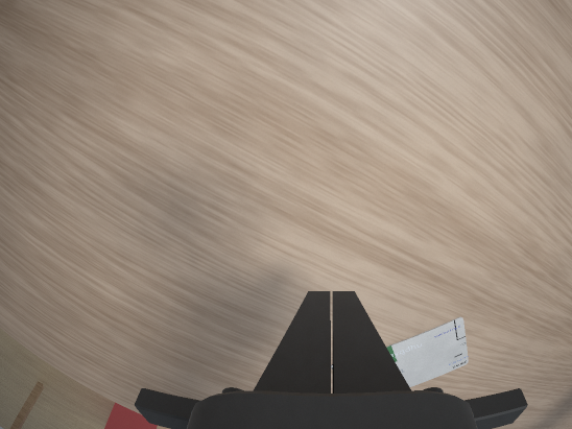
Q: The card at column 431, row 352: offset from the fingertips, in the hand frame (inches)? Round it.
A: Right by 3 inches; down by 4 inches; forward by 2 inches
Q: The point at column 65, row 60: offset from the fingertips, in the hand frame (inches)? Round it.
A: Left by 5 inches; up by 3 inches; forward by 2 inches
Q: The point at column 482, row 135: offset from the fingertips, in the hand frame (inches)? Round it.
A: Right by 3 inches; up by 2 inches; forward by 2 inches
